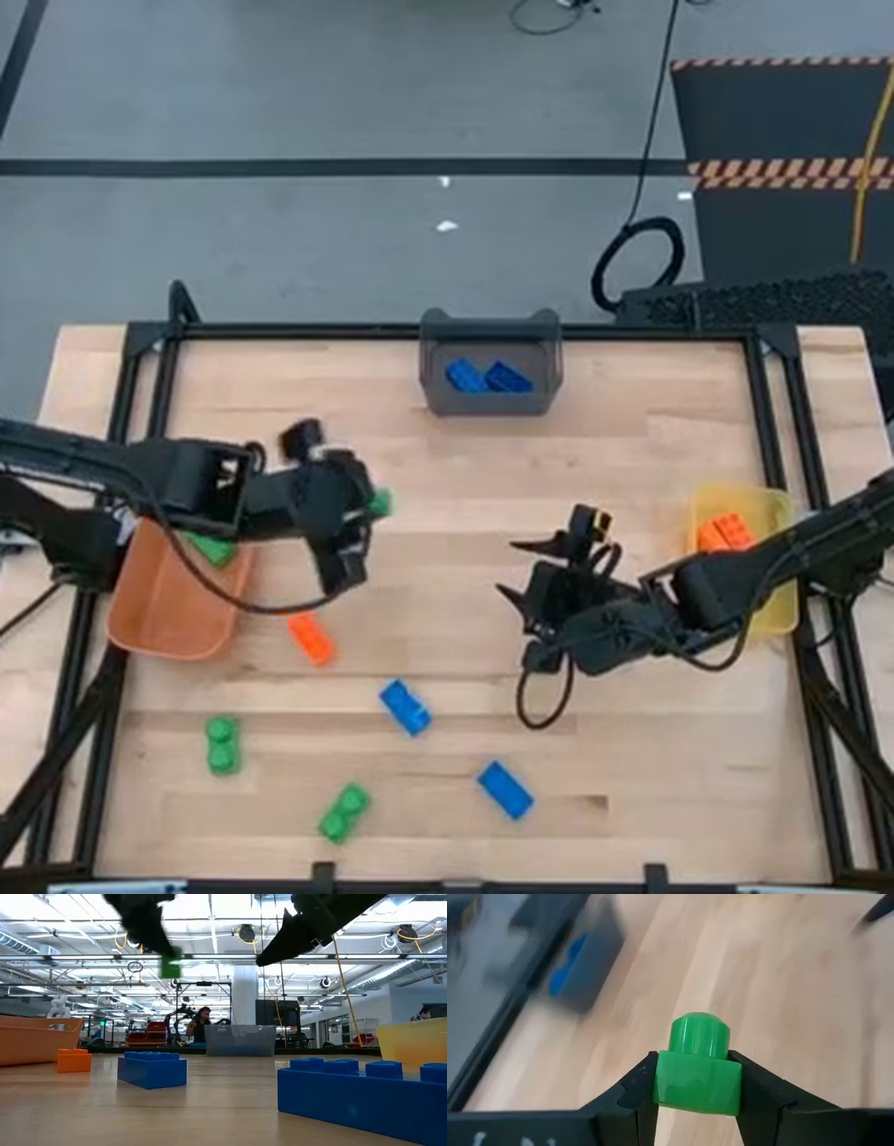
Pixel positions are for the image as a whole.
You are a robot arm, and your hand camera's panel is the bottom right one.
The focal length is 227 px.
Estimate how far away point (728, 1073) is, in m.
0.080
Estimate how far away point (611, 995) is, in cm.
35.6
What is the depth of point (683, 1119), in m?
0.268
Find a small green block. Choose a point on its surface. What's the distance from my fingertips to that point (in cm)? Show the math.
Where the fingertips would meet: at (693, 1062), depth ≈ 11.0 cm
Small green block: at (699, 1079), depth ≈ 7.9 cm
Forward = object depth − fingertip depth = 7.9 − 11.0 = -3.1 cm
Right of the fingertips ≈ -0.1 cm
Down from the fingertips ≈ 0.1 cm
Distance = √(forward² + right² + down²) = √((-3.1)² + (-0.1)² + 0.1²) = 3.1 cm
